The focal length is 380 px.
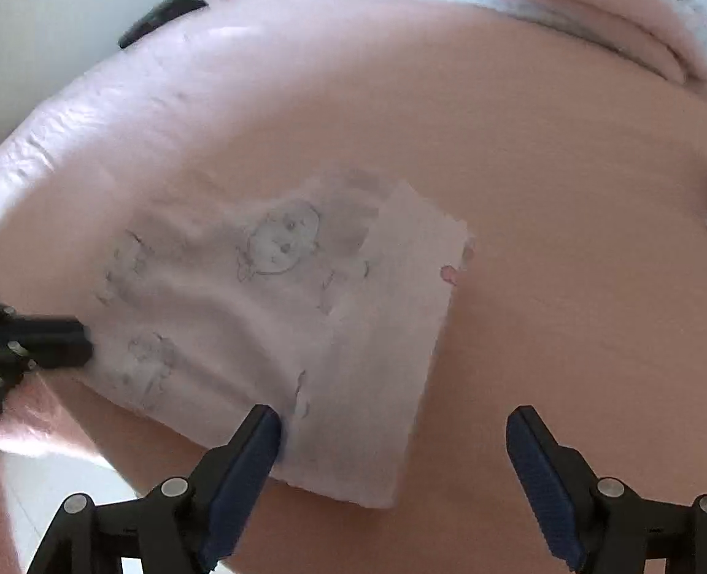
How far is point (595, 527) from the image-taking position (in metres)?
0.056

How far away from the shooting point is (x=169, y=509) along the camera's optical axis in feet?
0.219

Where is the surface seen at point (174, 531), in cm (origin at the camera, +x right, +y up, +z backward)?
(-3.9, -5.0, -6.0)

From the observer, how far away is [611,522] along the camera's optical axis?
5.3cm

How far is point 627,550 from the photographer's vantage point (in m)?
0.045

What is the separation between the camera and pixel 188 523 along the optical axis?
67 millimetres

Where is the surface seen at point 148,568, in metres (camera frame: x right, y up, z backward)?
(-0.041, -0.051, -0.048)

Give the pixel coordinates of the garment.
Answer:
[275,326]

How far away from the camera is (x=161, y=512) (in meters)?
0.065

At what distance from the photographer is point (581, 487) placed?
2.66 inches

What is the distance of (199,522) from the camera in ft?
0.220
